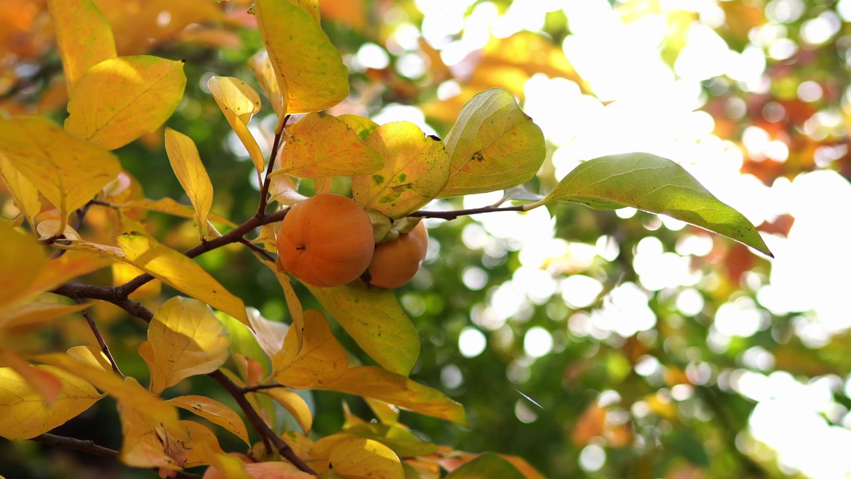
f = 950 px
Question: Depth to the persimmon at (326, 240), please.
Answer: 53.0 cm

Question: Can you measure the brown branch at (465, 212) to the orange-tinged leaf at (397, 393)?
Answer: 14.7 cm

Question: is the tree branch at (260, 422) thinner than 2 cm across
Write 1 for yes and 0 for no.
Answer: 1

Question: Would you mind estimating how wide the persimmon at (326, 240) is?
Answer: 5.5 cm

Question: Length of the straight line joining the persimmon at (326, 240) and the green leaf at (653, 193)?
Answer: 18.8 cm

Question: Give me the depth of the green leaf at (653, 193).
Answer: 54.4 cm

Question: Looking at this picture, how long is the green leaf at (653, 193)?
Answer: 12.3 cm

